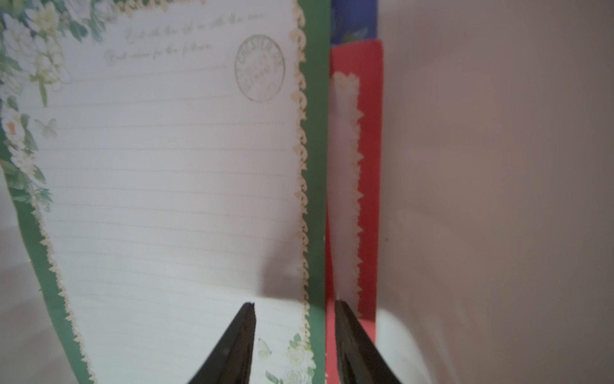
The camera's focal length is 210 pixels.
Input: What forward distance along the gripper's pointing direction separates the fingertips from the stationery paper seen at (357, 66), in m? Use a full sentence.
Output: Only counting the approach direction, the stationery paper seen at (357, 66) is forward of the fingertip plane by 0.022m.
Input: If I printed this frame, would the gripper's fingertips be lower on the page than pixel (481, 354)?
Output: No.
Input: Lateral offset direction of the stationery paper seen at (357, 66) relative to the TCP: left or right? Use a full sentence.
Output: In this image, the stationery paper seen at (357, 66) sits on the gripper's right.
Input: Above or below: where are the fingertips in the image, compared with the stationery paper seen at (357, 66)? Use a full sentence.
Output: In the image, the fingertips are below the stationery paper seen at (357, 66).
